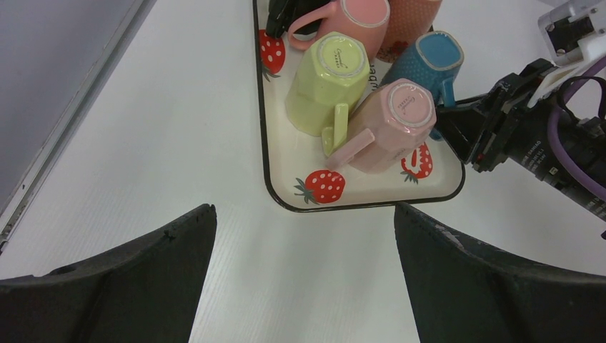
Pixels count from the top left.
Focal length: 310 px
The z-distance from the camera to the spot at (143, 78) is 0.374 m.
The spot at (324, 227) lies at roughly 0.371 m from the camera.
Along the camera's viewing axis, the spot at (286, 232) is 0.361 m out.
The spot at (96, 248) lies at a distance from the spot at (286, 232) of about 0.202 m.
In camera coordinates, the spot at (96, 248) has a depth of 0.322 m.
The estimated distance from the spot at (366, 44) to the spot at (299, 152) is 0.147 m.
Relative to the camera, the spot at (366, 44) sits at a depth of 0.341 m.
